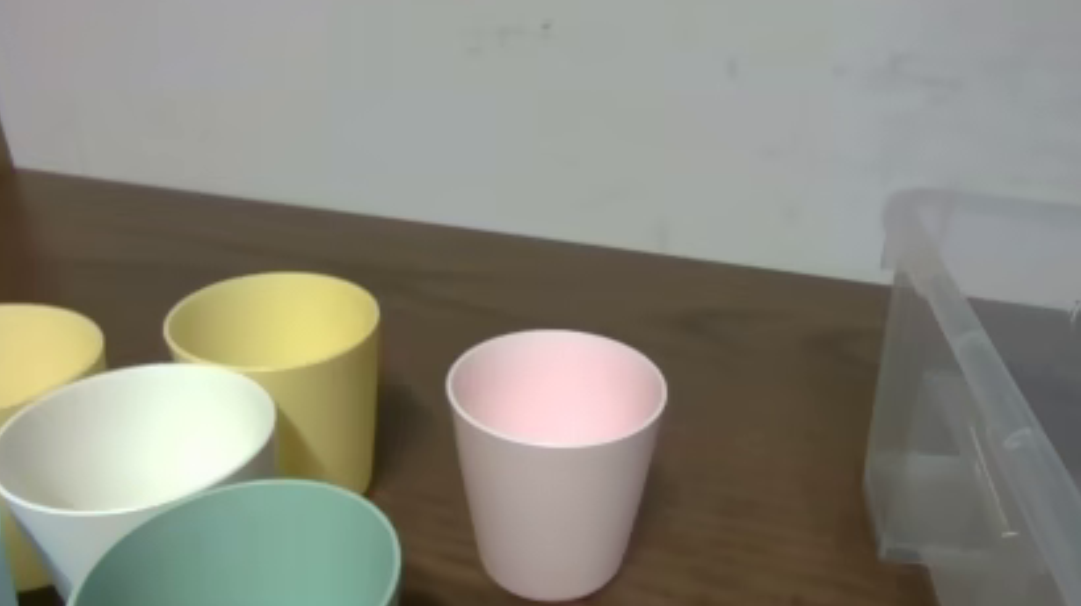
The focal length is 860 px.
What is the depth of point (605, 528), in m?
0.310
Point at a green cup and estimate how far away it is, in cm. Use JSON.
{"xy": [251, 575], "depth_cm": 25.4}
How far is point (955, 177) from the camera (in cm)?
56.5
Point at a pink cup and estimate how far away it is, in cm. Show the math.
Pixel: (555, 393)
Edges: (546, 330), (594, 589)
Span in the image = √((594 - 546)² + (589 - 330)²) = 263 px
Physical span ≈ 10.1 cm
Depth = focal length · physical span / span in the image = 860 · 10.1 / 263 = 33.0 cm
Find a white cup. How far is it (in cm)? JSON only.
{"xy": [151, 433], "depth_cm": 29.1}
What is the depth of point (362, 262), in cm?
56.7
